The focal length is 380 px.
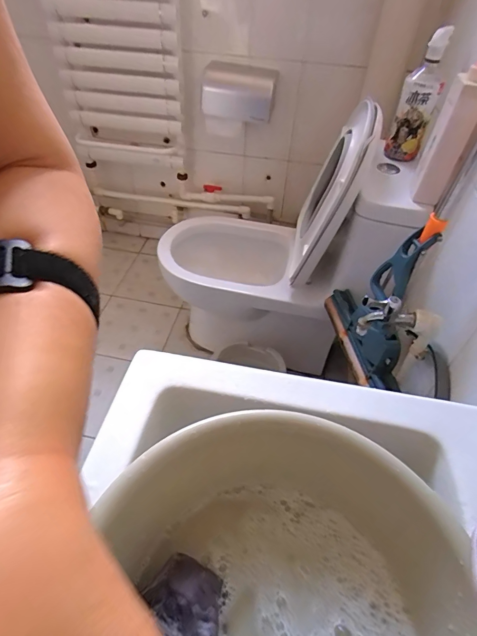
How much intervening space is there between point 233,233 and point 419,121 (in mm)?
639

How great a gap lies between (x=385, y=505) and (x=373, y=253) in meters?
0.675

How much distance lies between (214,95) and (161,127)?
23.7 cm

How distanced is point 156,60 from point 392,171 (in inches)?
34.80

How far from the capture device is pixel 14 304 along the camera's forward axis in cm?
15.6

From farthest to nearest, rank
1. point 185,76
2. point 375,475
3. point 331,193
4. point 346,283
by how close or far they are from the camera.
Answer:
point 185,76 → point 346,283 → point 331,193 → point 375,475

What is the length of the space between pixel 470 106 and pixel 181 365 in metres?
0.743

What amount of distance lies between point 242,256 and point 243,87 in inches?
23.39

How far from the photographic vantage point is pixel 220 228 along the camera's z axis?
1.341 metres

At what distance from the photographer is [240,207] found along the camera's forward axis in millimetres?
1651

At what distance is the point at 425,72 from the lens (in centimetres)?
88.9

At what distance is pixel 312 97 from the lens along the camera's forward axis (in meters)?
1.393

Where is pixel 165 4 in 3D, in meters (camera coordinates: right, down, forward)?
(-0.221, -0.949, 1.149)

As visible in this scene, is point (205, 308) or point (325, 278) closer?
point (325, 278)

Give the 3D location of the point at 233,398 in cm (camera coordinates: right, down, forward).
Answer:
(-0.6, 8.7, 41.0)

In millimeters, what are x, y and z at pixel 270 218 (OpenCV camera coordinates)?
(139, -428, 1641)

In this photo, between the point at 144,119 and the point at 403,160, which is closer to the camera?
the point at 403,160

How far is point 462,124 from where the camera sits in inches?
30.27

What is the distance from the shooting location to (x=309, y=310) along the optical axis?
1.039 m

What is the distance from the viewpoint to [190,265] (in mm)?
1227

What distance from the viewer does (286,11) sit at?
1.329 metres

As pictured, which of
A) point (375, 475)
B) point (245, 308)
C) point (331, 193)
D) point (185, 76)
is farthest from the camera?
point (185, 76)

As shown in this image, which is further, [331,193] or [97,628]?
[331,193]
